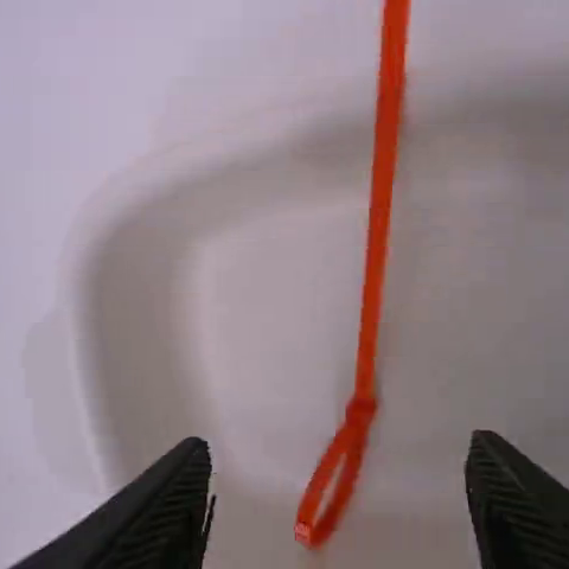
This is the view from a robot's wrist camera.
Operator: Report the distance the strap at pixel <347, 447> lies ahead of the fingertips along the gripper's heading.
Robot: 55 mm.
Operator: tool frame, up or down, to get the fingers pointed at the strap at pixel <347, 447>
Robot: Down.
